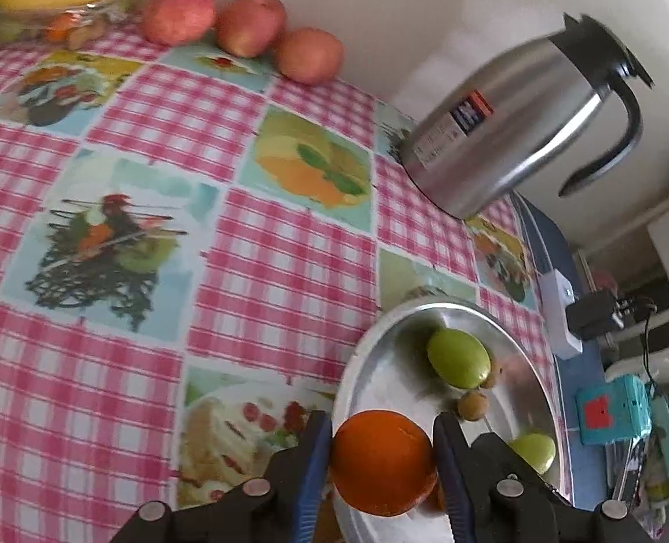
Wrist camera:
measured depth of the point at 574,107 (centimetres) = 24.8
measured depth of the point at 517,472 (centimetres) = 11.6
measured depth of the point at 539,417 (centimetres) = 25.4
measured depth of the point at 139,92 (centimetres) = 23.4
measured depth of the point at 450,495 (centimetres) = 7.8
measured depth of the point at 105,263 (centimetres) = 16.9
